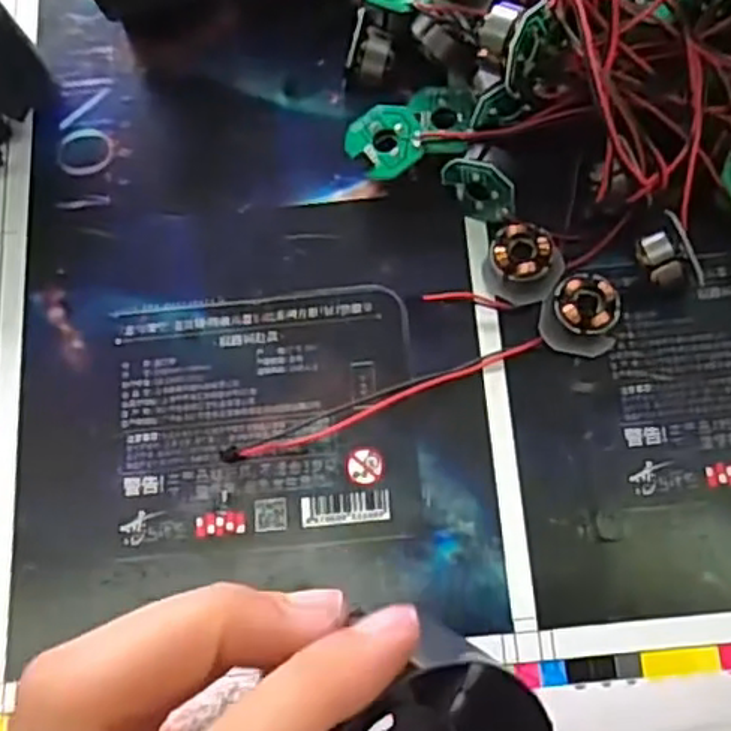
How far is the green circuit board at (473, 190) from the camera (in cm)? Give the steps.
Edge pixels: (441, 183), (513, 183)
Actual span ~ 1.9 cm
Span in the image = 513 - 441 = 72 px
Focal length ~ 860 px
Depth = focal length * actual span / span in the image = 860 * 1.9 / 72 = 22.7 cm
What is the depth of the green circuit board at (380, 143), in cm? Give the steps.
Edge pixels: (344, 149), (424, 150)
Actual span ~ 2.2 cm
Span in the image = sqrt((424 - 344)**2 + (150 - 149)**2) = 80 px
Depth = focal length * actual span / span in the image = 860 * 2.2 / 80 = 23.7 cm
